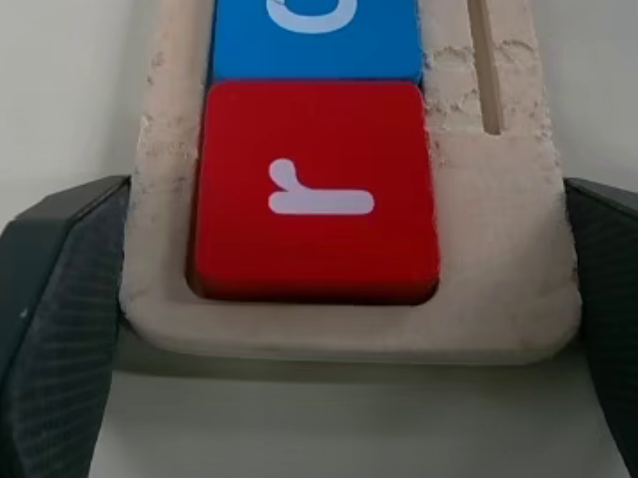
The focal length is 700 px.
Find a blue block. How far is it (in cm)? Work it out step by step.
Location: (317, 6)
Edges: (218, 5), (417, 7)
Span in the image = √((417 - 218)² + (7 - 5)²) = 199 px
Real span ≈ 3.0 cm
Distance from the camera = focal length × real span / span in the image = 700 × 3.0 / 199 = 10.6 cm
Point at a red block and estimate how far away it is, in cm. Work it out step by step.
Location: (315, 187)
Edges: (199, 189), (433, 193)
Span in the image = √((433 - 199)² + (193 - 189)²) = 234 px
Real span ≈ 3.0 cm
Distance from the camera = focal length × real span / span in the image = 700 × 3.0 / 234 = 9.0 cm
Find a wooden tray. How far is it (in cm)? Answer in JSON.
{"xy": [503, 237], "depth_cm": 9.3}
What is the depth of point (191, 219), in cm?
9.4
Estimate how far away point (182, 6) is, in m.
0.115
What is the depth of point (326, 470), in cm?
8.9
